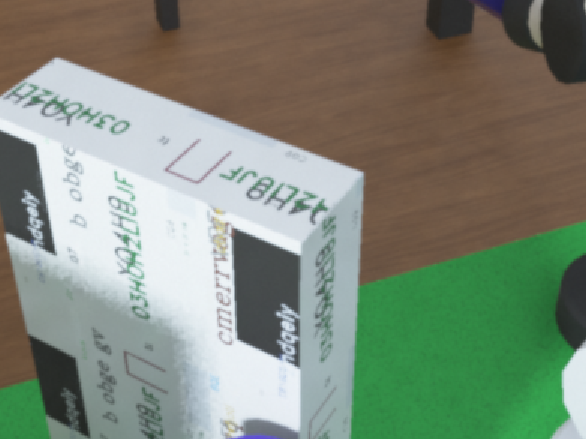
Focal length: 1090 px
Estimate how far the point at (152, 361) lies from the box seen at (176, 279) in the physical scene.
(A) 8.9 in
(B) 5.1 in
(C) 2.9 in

C

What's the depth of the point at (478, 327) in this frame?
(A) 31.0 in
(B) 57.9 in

A

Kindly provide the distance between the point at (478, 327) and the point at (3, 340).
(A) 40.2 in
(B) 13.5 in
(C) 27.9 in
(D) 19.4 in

A

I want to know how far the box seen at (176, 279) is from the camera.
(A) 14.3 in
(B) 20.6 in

B

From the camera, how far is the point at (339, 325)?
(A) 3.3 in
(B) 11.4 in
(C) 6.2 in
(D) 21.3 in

D

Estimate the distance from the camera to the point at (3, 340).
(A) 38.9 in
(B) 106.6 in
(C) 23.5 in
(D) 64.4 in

D

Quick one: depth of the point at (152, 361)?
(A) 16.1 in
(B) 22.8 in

B

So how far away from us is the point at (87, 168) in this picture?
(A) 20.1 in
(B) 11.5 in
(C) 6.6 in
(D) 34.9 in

A

